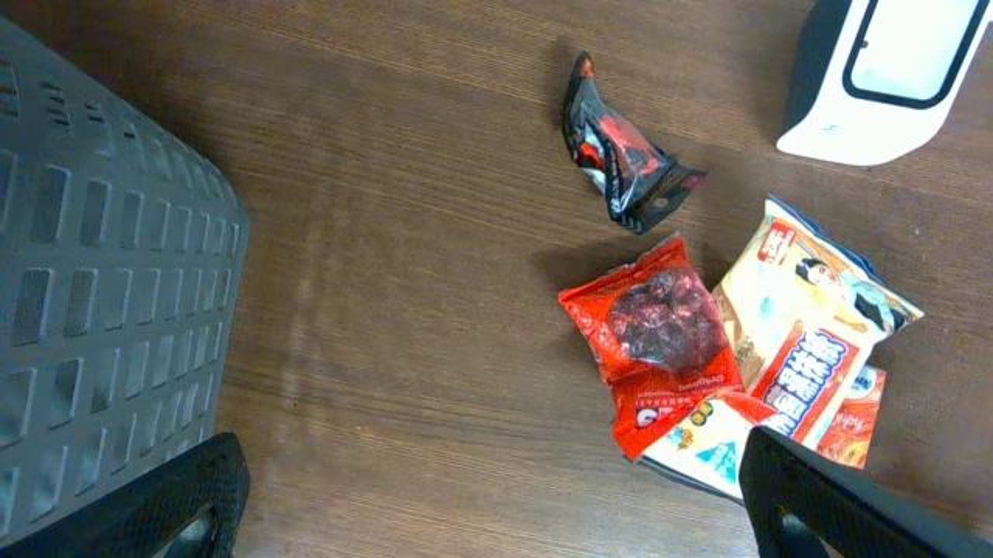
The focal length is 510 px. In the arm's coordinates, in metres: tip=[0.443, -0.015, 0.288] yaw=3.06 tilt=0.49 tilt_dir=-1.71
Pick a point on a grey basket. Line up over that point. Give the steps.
Grey basket: pixel (126, 216)
Where the gripper would land: (482, 334)
Gap right in the picture ≈ -0.158 m
Gap up in the picture ≈ 0.063 m
Picture right, in the arm's axes = (cos(yaw), sin(yaw)) = (cos(3.06), sin(3.06)) = (-0.997, 0.082)
Picture up, in the arm's axes = (-sin(yaw), cos(yaw)) = (-0.082, -0.997)
Move = gap right × picture right + gap up × picture up = -0.158 × (-0.997, 0.082) + 0.063 × (-0.082, -0.997) = (0.152, -0.076) m
Goal = tip + move = (0.443, -0.015) + (0.152, -0.076) = (0.595, -0.091) m
Length of the move = √(0.152² + (-0.076)²) = 0.170 m
Lined up to begin with (within 0.02 m)? 0.170 ≥ 0.02, so no
